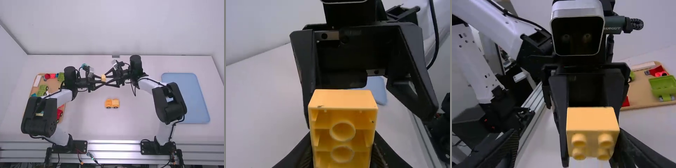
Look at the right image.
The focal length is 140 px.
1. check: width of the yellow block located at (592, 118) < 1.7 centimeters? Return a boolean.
false
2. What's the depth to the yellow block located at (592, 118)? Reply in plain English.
Depth: 9.0 centimeters.
